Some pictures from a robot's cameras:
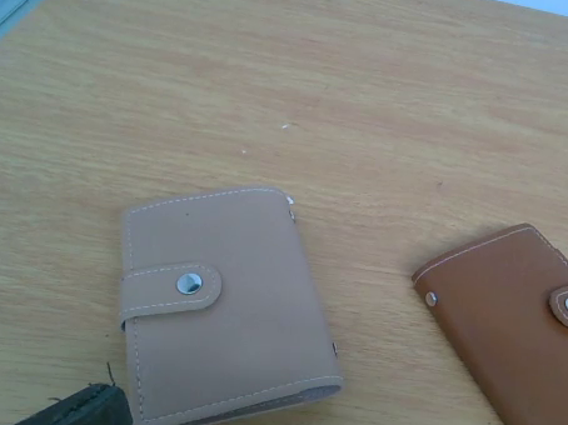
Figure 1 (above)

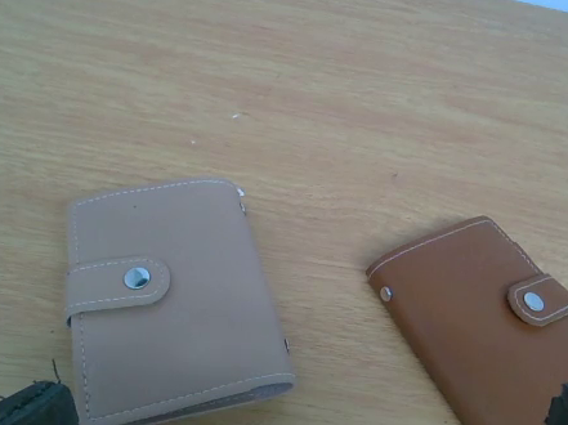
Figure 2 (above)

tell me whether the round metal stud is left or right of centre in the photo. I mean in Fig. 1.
Left.
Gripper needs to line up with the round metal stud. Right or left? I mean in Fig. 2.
Left.
